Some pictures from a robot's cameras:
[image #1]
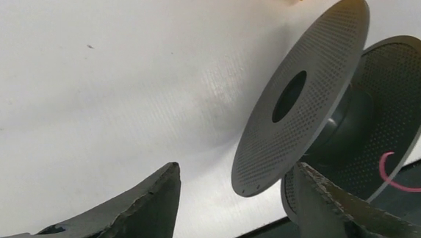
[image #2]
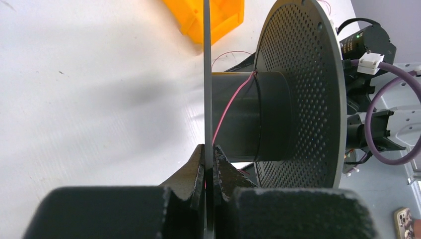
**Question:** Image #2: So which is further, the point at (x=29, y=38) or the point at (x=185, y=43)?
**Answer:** the point at (x=185, y=43)

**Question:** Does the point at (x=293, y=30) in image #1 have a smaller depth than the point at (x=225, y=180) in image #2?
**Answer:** no

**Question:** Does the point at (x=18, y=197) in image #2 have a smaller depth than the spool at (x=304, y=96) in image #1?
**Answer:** no

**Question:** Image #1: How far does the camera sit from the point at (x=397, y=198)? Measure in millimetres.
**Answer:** roughly 415 millimeters

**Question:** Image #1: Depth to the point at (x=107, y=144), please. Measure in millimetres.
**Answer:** roughly 377 millimeters

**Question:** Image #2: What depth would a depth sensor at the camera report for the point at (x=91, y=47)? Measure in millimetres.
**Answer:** roughly 359 millimeters

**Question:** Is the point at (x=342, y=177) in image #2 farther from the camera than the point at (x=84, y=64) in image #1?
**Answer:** yes

